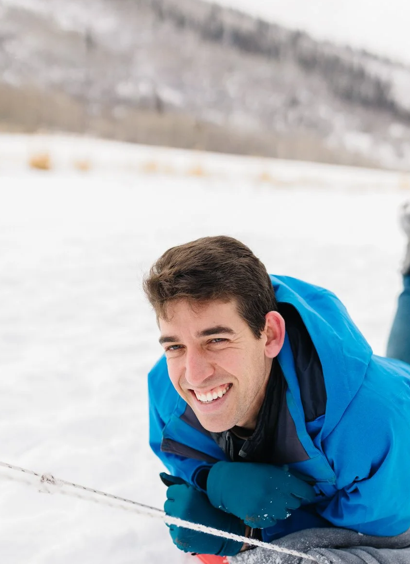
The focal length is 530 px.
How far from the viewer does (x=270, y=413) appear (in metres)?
1.30

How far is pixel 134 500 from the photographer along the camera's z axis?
5.54ft

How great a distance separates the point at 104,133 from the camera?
13.6m

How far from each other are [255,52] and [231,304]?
21612 mm

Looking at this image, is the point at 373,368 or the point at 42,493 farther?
the point at 42,493

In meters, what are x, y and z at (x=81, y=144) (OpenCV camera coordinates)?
(-2.52, -2.80, 10.87)

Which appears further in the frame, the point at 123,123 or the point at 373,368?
the point at 123,123

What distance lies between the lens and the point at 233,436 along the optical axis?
1.37 meters

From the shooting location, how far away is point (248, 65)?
20.5m

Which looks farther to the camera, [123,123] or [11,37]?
[11,37]

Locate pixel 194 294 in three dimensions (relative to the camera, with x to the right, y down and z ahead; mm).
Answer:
(-23, 27, 1135)

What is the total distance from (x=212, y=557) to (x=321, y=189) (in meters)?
8.18

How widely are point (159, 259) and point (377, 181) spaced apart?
9831mm

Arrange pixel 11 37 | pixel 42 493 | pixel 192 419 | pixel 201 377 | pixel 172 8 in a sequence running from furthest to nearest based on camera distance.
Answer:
pixel 172 8
pixel 11 37
pixel 42 493
pixel 192 419
pixel 201 377

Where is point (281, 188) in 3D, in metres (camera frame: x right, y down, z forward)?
(1.27, -1.54, 8.87)

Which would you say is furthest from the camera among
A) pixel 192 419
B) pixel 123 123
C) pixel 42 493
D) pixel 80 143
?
pixel 123 123

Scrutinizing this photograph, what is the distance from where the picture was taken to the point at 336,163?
48.6 feet

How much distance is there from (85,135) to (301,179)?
19.0 ft

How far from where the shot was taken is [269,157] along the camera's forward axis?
13949mm

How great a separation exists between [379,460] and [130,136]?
1362 cm

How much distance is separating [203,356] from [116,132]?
1340cm

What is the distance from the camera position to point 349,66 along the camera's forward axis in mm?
19644

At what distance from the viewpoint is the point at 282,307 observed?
131 cm
